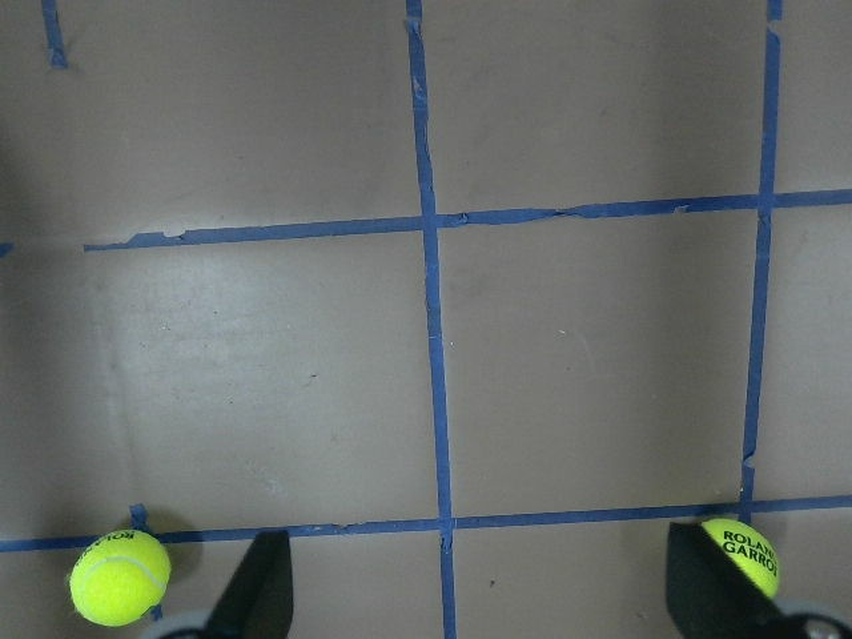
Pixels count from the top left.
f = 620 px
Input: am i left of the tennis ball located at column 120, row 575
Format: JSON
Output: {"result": false}
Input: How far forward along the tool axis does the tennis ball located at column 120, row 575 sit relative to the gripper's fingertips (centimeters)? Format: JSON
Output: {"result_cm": 26.7}
